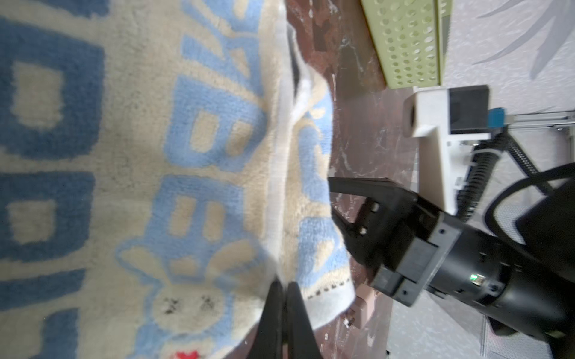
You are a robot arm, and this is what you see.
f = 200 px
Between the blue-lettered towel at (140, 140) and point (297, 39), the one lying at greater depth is point (297, 39).
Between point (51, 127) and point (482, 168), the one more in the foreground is point (51, 127).
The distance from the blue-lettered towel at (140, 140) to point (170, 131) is 1.3 cm.
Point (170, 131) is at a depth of 9.5 cm.
